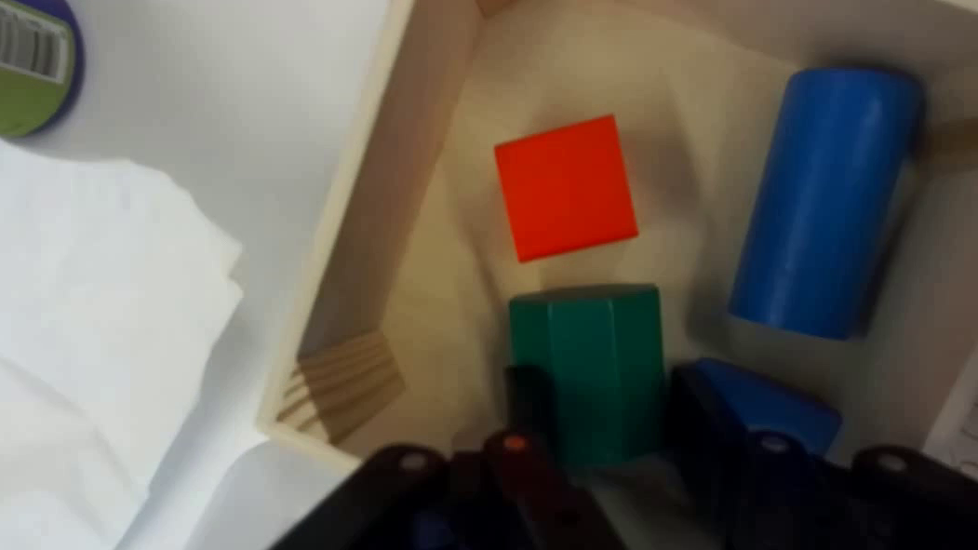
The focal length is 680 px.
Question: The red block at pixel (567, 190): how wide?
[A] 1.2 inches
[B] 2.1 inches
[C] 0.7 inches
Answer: A

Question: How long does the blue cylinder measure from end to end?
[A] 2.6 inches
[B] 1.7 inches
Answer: A

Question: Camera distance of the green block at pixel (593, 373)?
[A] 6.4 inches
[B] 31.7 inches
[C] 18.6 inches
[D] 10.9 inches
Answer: A

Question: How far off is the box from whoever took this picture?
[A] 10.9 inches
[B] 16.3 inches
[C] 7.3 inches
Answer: C

